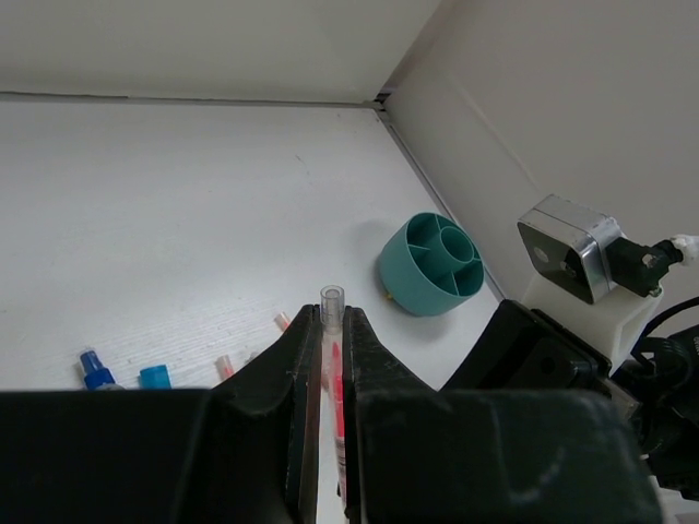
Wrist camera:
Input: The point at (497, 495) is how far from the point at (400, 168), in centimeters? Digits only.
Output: 86.1
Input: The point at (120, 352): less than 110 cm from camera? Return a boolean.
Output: True
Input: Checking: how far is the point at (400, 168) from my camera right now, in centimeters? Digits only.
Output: 85.8
